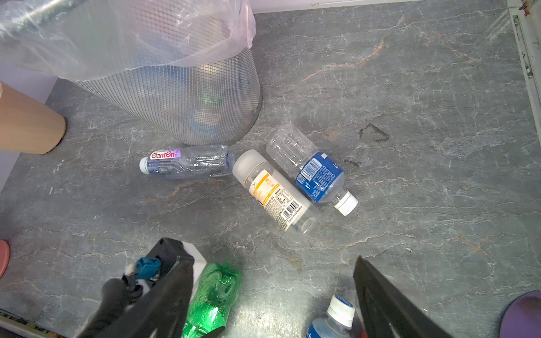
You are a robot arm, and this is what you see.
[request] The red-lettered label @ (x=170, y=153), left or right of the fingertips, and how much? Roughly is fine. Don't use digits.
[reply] left nineteen centimetres
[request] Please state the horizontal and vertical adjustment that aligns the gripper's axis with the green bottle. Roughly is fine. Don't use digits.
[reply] left eight centimetres, down nineteen centimetres
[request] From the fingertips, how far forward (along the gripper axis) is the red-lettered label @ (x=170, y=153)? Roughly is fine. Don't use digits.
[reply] twenty-six centimetres
